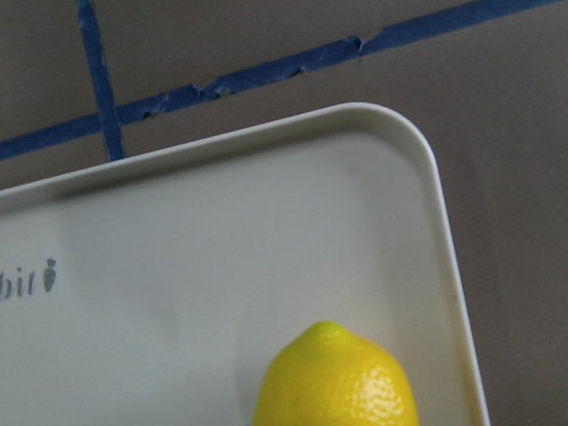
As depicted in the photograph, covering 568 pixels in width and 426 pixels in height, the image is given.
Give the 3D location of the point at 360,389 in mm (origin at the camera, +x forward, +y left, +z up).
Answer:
(163, -26, -60)

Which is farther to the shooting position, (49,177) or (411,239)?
(49,177)

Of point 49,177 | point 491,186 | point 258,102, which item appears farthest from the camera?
point 49,177

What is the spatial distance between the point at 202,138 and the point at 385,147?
8.7cm

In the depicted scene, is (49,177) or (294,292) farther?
(49,177)

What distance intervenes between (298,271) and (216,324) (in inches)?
1.88

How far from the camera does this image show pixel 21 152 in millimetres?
249

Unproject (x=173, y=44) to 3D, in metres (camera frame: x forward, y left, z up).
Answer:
(0.231, 0.054, 0.082)

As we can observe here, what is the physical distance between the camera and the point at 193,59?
22.9cm

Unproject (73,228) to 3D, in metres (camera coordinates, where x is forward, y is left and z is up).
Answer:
(0.242, 0.106, -0.008)

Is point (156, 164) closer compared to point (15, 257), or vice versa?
point (156, 164)

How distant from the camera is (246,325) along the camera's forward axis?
0.224 meters

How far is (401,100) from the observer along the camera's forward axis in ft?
0.687

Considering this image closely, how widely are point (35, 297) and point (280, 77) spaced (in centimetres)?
16.8

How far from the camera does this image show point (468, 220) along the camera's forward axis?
20.4 cm

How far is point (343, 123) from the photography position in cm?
21.1

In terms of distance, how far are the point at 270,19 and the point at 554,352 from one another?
192 mm

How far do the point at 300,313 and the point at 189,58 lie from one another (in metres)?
0.132

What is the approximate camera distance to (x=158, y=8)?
0.762 feet

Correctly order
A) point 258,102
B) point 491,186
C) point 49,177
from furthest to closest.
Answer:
point 49,177
point 258,102
point 491,186

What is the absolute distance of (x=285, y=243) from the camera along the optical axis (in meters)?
0.219

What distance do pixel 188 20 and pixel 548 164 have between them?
0.576 feet

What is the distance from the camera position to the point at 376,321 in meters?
0.211
